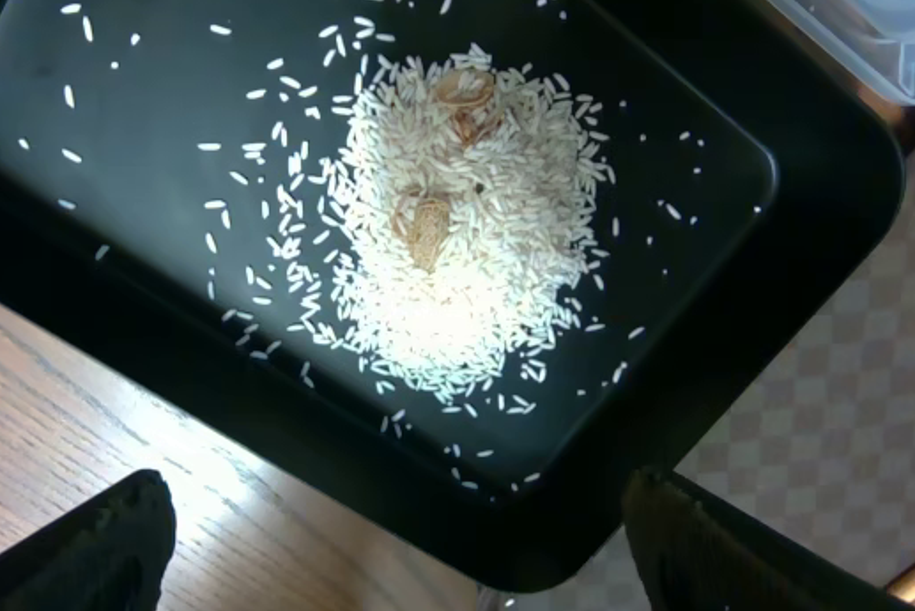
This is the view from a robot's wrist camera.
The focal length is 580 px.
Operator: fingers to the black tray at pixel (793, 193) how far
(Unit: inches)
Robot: 7.3 inches
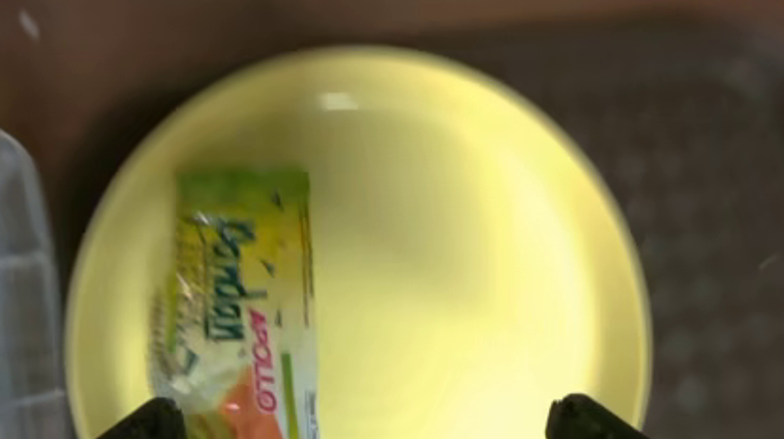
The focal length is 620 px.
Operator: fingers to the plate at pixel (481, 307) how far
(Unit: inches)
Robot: 5.2 inches
